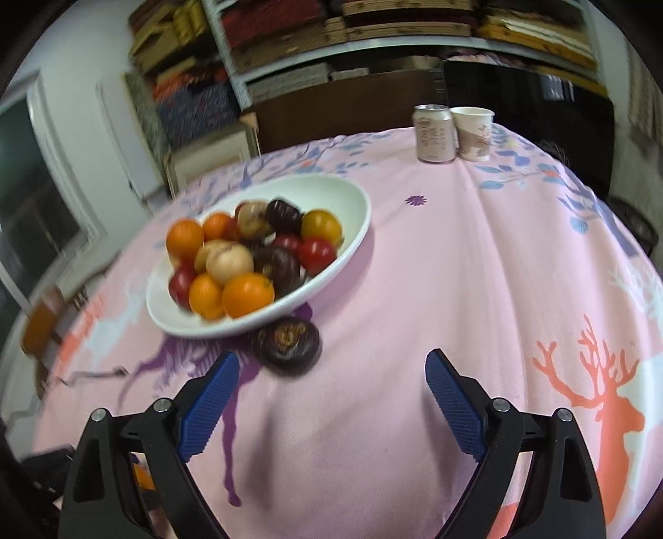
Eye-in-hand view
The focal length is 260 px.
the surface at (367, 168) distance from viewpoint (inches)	14.5
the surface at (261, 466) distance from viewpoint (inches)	4.8
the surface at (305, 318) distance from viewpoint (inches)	7.0
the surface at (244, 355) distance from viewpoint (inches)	7.2
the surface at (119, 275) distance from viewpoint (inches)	13.1
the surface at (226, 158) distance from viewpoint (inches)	42.9
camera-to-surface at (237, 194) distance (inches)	13.2
